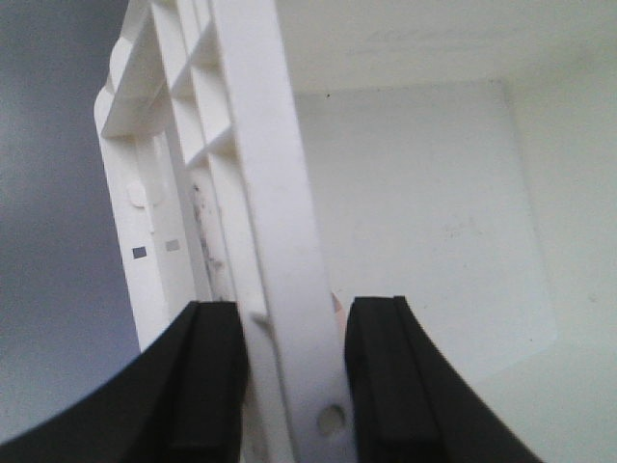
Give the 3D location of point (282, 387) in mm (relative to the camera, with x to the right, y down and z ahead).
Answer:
(-3, 33, 88)

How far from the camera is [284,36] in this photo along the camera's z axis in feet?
0.780

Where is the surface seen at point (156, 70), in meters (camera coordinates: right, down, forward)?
(-0.062, -0.061, 0.210)

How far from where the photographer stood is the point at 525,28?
1.059 feet

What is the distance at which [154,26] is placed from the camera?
0.500 feet

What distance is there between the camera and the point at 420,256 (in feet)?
1.220

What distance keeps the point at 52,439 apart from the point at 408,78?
34.0 centimetres

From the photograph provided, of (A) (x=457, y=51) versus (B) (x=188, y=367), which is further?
(A) (x=457, y=51)

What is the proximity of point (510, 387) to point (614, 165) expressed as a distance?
189 millimetres

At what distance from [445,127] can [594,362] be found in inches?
8.83

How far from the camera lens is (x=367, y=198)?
35.5 cm

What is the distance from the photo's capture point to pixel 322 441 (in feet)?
0.289

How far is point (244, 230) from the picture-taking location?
0.365 ft

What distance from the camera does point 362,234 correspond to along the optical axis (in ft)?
1.162

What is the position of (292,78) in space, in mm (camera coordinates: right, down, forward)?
(-3, -89, 323)

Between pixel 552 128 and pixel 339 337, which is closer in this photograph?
pixel 339 337

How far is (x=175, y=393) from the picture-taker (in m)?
0.081

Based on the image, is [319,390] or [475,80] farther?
[475,80]

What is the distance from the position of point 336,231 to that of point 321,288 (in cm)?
26.6

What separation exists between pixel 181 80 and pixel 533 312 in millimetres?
394

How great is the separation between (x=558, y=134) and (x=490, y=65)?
98mm
